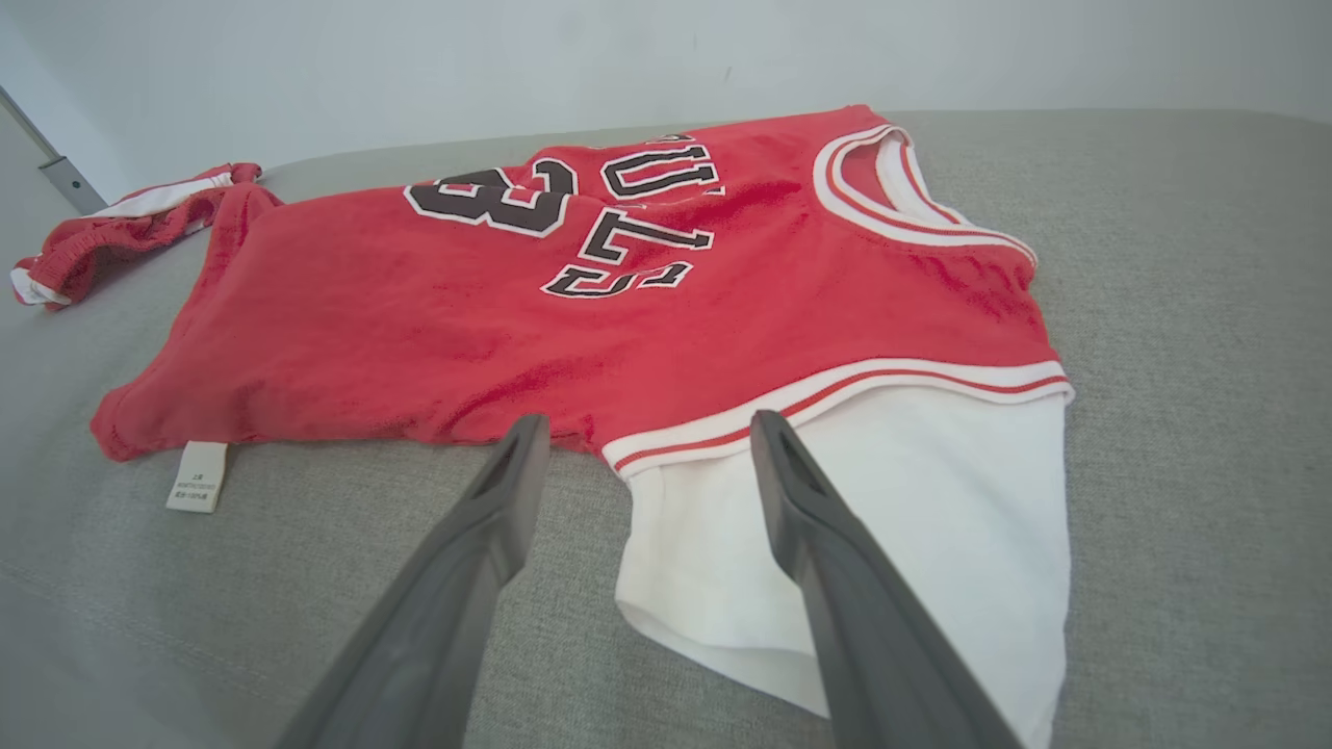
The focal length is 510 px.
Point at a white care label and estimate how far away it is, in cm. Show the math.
Pixel: (199, 475)
Opposite edges: (189, 511), (208, 442)
Span in pixels = sqrt((208 - 189)**2 + (511 - 442)**2) = 72 px
True span ~ 3.3 cm
Depth = focal length * true span / span in pixels = 510 * 3.3 / 72 = 23.4 cm
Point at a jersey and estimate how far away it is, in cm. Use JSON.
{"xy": [520, 313], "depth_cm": 24.0}
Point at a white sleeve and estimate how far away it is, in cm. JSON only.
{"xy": [885, 520], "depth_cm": 15.9}
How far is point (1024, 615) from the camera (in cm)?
14.0
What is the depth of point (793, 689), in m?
0.14
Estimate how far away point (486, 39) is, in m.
0.59
